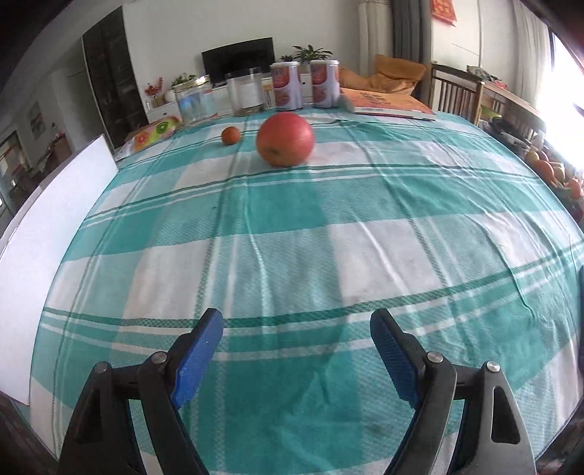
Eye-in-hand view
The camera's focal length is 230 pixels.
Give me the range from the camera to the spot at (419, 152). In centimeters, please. 27.1 cm
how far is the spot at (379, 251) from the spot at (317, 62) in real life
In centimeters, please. 45.3 cm
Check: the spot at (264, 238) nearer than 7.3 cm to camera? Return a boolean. false
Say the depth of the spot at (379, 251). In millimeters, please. 163 mm
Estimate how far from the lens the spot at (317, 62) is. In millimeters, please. 357 mm
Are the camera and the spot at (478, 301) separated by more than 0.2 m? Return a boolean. false
